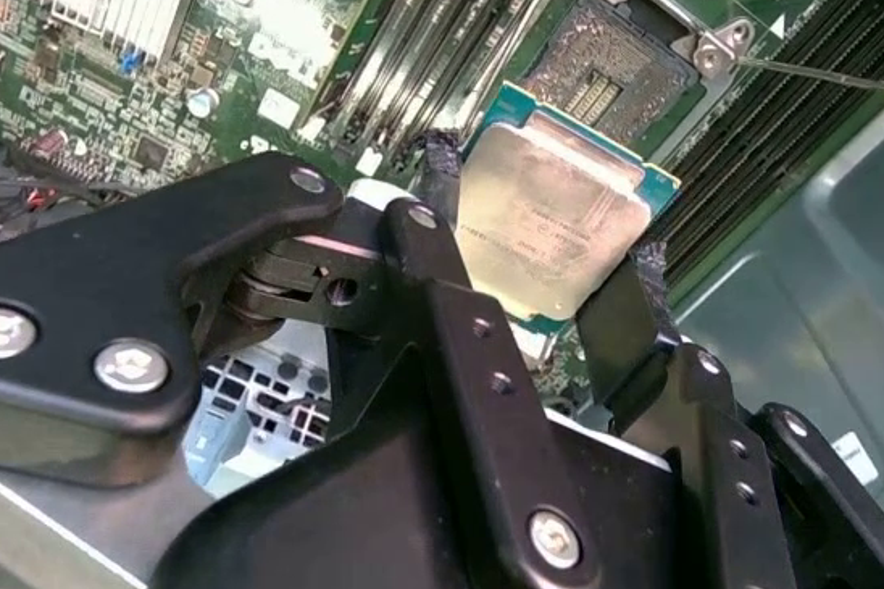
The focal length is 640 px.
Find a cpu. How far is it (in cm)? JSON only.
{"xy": [554, 229], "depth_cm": 14.3}
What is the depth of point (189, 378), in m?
0.06
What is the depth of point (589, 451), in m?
0.09
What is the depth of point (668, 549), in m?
0.08
